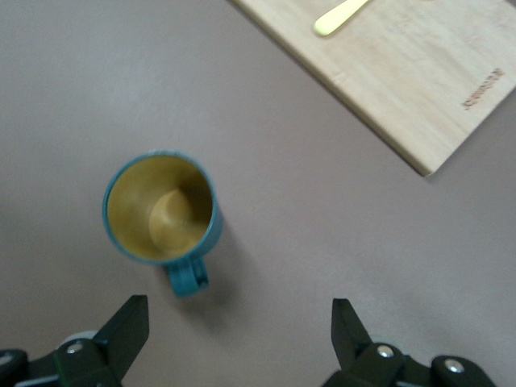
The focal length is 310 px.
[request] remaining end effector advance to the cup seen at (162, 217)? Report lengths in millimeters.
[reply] Something like 156 millimeters.
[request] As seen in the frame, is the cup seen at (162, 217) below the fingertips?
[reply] No.
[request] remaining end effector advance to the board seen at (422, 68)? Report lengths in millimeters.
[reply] Something like 205 millimeters.
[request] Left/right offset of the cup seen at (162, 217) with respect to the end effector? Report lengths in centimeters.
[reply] About 8.9 centimeters left, I think.
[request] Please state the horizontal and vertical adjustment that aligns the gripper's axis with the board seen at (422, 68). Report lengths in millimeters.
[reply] Move 193 millimeters right and 190 millimeters up.
